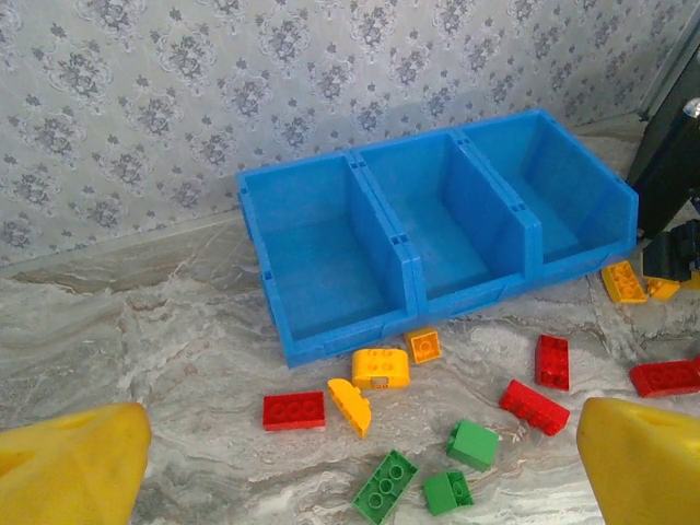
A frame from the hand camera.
(1) Does the right side of the frame lie nearer to the green brick at (473,443) than the left side does?
Solution: Yes.
(2) If this picture were rotated 90 degrees counterclockwise, which of the orange-yellow brick at (423,341) or the green brick at (473,443) would be further left?
Solution: The orange-yellow brick.
(3) Scanning the photo from top to bottom, do you reach the green brick at (473,443) after the orange-yellow brick at (423,341)?
Solution: Yes.
